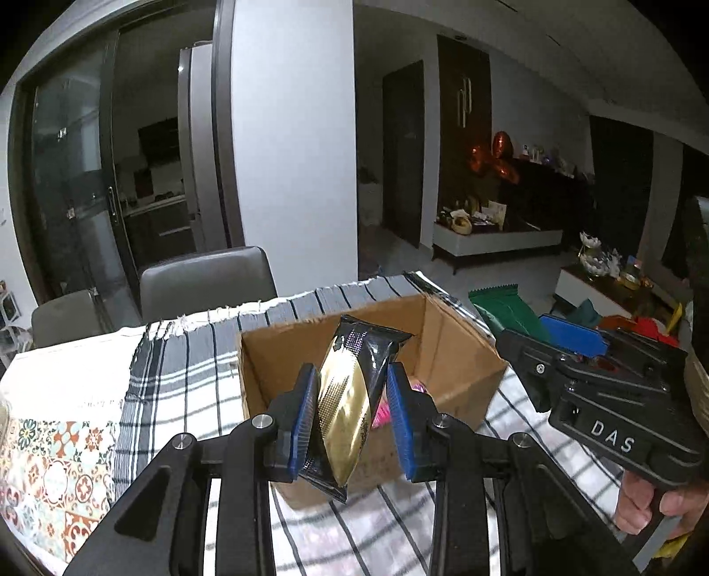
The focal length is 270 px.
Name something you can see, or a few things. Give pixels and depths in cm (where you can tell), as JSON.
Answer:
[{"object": "pink snack", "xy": [383, 414]}, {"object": "open cardboard box", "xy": [448, 350], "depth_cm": 31.6}, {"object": "patterned mat", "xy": [53, 470]}, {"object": "green packet", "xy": [505, 310], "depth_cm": 15.6}]

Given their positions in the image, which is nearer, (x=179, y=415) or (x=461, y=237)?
(x=179, y=415)

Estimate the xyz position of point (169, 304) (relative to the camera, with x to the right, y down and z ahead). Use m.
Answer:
(-0.458, 0.008, 0.580)

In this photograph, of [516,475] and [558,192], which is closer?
[516,475]

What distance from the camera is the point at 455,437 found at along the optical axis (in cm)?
6.7

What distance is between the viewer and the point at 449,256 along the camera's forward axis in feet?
8.005

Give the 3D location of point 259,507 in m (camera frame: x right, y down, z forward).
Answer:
(-0.021, 0.046, 0.046)

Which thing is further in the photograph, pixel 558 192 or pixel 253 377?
pixel 558 192

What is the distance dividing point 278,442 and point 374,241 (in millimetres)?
3120

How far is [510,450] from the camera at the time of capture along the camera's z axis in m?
0.061

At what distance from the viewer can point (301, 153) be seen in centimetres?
114.3

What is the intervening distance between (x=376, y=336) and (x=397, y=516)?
24.1 cm

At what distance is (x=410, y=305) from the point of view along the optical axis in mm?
330

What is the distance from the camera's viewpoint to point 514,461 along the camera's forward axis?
0.184ft

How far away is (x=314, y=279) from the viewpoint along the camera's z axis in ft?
4.952

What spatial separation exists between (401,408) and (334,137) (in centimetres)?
135.4

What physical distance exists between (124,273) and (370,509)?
1653 millimetres

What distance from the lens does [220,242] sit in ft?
4.350
